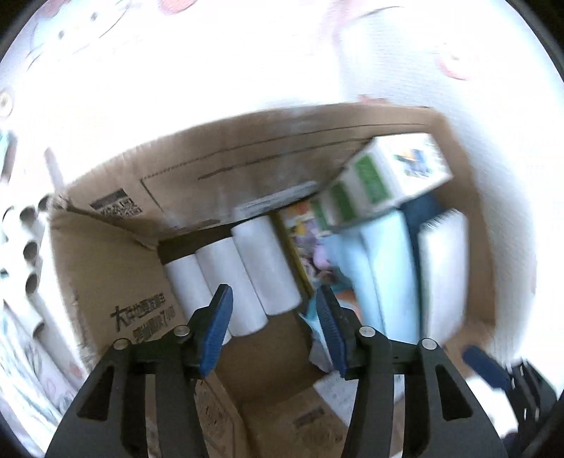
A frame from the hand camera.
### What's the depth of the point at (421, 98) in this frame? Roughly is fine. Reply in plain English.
The range from the camera to the point at (421, 98) is 20 centimetres.

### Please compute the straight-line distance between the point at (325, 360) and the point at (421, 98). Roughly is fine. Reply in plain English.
As the crow flies, the point at (325, 360) to the point at (421, 98) is 37 centimetres.

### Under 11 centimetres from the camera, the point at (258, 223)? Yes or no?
no

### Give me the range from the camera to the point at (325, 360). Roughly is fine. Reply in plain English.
Along the camera's viewing axis, the point at (325, 360) is 24 centimetres out.

